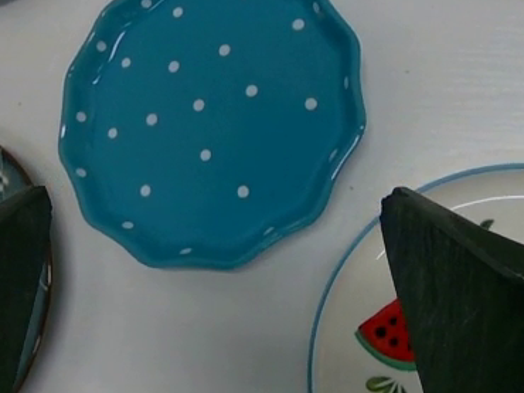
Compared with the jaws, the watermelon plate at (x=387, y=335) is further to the right in the image.
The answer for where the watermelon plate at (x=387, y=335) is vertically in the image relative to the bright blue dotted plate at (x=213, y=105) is down.
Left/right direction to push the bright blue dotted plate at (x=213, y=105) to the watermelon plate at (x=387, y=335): right.
